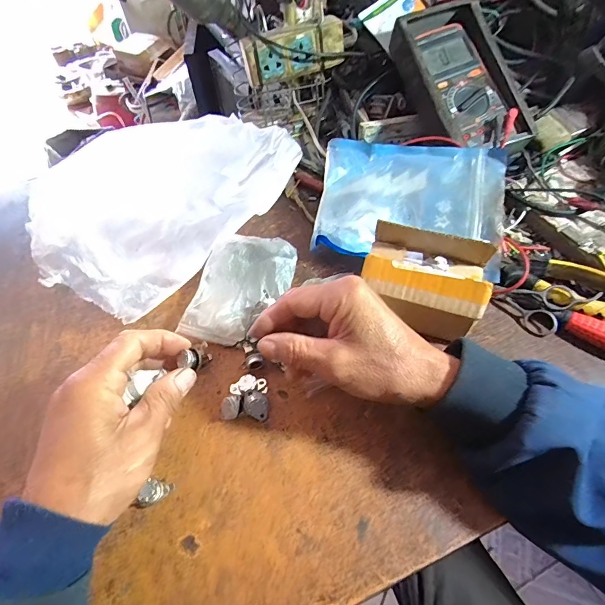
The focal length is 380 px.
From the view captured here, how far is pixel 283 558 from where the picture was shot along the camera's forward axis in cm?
26.5

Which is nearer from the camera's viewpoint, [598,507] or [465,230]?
[598,507]

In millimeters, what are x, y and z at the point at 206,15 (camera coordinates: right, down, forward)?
(-114, -342, 453)

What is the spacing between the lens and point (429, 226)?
42.9cm

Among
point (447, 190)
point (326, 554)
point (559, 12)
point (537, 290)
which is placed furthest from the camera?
point (559, 12)

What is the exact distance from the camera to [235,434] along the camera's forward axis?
1.039 feet

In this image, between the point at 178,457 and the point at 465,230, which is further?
the point at 465,230

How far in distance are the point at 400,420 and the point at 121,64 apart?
2.452 meters

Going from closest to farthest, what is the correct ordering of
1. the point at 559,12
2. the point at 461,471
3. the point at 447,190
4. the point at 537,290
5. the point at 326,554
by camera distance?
the point at 326,554, the point at 461,471, the point at 537,290, the point at 447,190, the point at 559,12

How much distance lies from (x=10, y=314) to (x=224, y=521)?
311 millimetres

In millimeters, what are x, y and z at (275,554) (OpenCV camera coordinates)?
(-19, 176, 266)

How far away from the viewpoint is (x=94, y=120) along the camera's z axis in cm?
228.3

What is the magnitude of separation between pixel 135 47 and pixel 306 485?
2.439 meters

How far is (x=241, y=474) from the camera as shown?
0.298 metres

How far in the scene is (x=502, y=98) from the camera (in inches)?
19.66

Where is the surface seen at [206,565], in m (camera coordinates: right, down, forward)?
(-0.066, 0.182, 0.263)

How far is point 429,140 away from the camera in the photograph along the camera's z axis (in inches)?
18.33

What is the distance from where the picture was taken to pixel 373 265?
344 millimetres

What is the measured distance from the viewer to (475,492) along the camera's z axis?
0.936 feet

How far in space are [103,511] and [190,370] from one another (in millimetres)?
99

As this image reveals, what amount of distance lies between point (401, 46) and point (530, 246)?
31.1cm

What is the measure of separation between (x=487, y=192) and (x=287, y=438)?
1.088ft

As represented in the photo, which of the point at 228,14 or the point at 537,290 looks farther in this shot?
the point at 228,14
